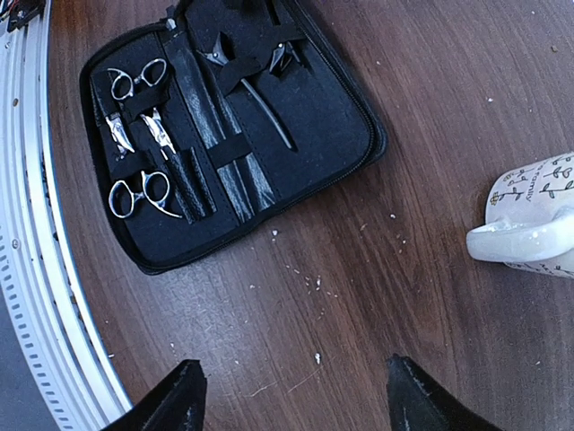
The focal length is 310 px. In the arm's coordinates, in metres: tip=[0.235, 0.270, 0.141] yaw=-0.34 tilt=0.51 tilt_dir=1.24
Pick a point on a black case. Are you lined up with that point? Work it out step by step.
Black case: pixel (216, 123)
Spot straight below the gripper: (296, 303)
Offset right in the picture ≈ -0.059 m
Offset up in the picture ≈ 0.136 m
Picture right, in the arm's axes = (cos(yaw), sin(yaw)) = (cos(-0.34), sin(-0.34)) = (0.943, -0.333)
Picture up, in the arm's axes = (-sin(yaw), cos(yaw)) = (0.333, 0.943)
Move = offset right · picture right + offset up · picture up = -0.059 · (0.943, -0.333) + 0.136 · (0.333, 0.943) = (-0.010, 0.148) m
Target = tip + move = (0.235, 0.270) + (-0.010, 0.148) = (0.225, 0.418) m
Distance to move = √((-0.010)² + 0.148²) = 0.148 m
Lined up (within 0.02 m)? 0.148 ≥ 0.02, so no
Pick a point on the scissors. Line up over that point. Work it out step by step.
Scissors: pixel (120, 186)
Spot straight below the gripper: (296, 303)
Offset right in the picture ≈ -0.139 m
Offset up in the picture ≈ 0.091 m
Picture right, in the arm's axes = (cos(yaw), sin(yaw)) = (cos(-0.34), sin(-0.34)) = (0.943, -0.333)
Picture up, in the arm's axes = (-sin(yaw), cos(yaw)) = (0.333, 0.943)
Move = offset right · picture right + offset up · picture up = -0.139 · (0.943, -0.333) + 0.091 · (0.333, 0.943) = (-0.101, 0.132) m
Target = tip + move = (0.235, 0.270) + (-0.101, 0.132) = (0.134, 0.402) m
Distance to move = √((-0.101)² + 0.132²) = 0.166 m
Lined up already (within 0.02 m)? 0.166 ≥ 0.02, so no
